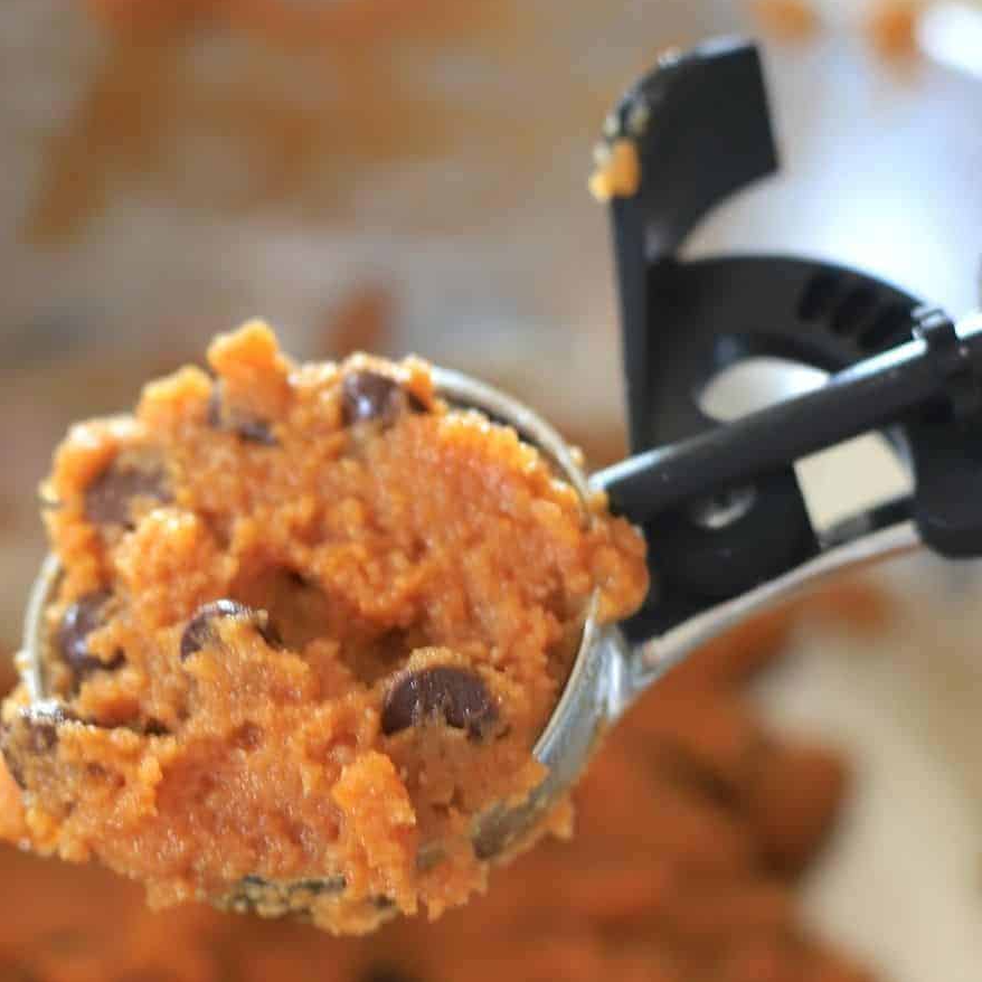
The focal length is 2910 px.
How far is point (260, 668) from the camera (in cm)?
21.8
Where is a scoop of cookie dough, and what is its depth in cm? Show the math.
Pixel: (296, 636)
Opposite edges: (19, 842), (538, 455)
Span in the image = sqrt((538 - 19)^2 + (842 - 455)^2) = 647 px
Actual span: about 5.0 cm
Distance = focal length * actual span / span in the image = 2910 * 5.0 / 647 = 22.5 cm
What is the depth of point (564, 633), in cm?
22.6
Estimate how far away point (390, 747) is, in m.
0.22
